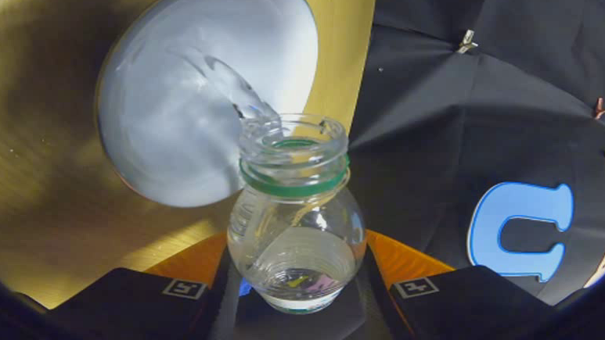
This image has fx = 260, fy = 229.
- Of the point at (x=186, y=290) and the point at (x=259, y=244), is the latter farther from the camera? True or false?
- true
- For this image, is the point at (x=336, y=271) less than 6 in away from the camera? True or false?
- true
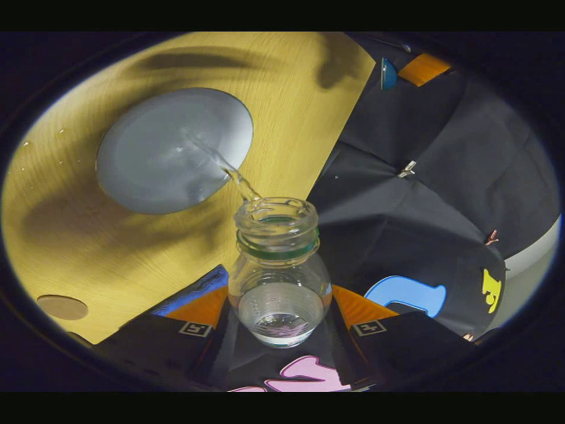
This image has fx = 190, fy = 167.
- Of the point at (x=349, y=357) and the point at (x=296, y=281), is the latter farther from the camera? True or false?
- true
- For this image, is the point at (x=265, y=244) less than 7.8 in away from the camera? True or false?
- true
